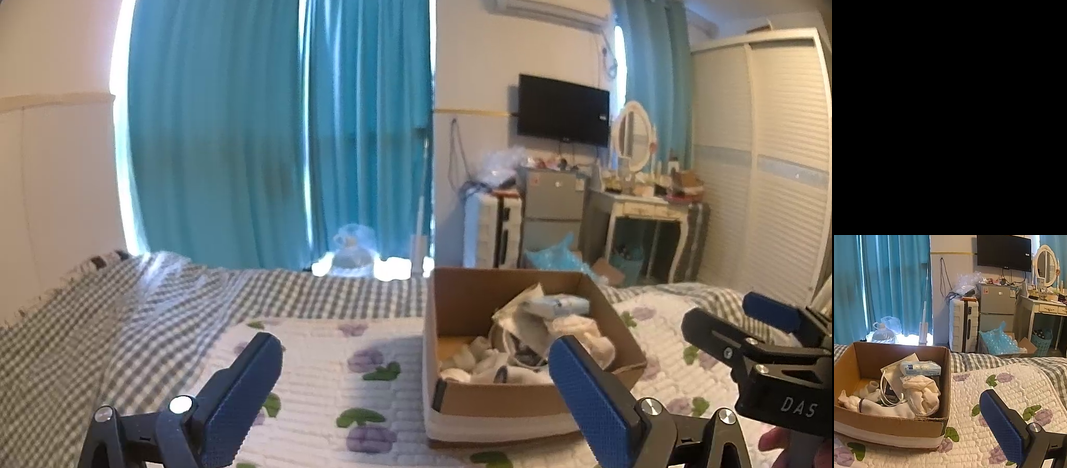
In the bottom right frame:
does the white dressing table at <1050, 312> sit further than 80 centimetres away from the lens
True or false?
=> true
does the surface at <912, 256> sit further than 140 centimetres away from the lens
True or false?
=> true
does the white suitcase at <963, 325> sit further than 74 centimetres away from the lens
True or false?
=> true
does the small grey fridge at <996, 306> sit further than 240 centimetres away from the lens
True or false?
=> false
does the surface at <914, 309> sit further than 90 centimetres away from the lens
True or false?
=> true
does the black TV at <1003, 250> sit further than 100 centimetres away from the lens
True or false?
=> true
